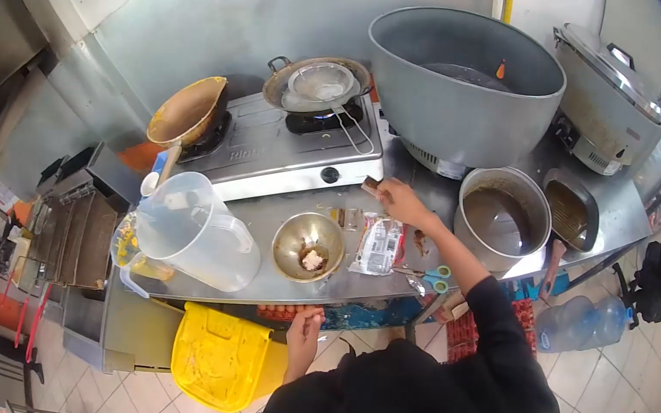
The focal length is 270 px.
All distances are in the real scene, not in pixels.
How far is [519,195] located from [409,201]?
33.1 cm

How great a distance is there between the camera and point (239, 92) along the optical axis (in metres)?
0.884

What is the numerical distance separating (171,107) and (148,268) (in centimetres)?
52.9

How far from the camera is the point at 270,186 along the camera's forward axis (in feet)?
2.286

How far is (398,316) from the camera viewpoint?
3.643 ft

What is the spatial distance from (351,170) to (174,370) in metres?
1.023

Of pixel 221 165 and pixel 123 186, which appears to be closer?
pixel 221 165

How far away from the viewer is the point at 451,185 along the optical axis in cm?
67.7

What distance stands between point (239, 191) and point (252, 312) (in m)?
0.717

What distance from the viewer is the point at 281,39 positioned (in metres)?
0.808

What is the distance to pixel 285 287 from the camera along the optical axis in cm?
67.6

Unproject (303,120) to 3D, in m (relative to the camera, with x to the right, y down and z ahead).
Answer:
(-0.072, -0.235, 0.703)

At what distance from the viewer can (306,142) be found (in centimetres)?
68.2

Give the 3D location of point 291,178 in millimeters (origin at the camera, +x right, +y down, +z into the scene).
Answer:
(-100, -71, 678)

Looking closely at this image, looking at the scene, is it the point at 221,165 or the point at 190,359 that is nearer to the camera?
the point at 221,165

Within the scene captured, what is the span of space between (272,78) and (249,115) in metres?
0.152

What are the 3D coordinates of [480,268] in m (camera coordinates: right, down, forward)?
(0.239, 0.094, 0.366)

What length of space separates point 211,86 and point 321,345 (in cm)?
124.8

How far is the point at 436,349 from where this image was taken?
109.3 centimetres

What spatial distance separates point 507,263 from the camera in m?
0.510
